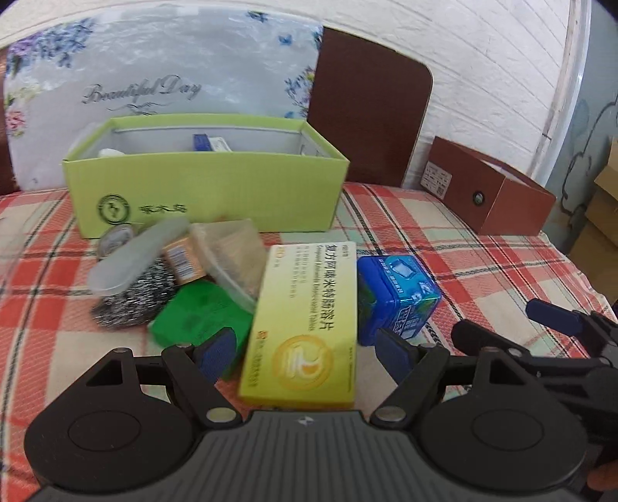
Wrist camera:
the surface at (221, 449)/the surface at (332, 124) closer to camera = The surface at (221, 449)
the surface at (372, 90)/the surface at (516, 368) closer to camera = The surface at (516, 368)
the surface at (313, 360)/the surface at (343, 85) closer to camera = The surface at (313, 360)
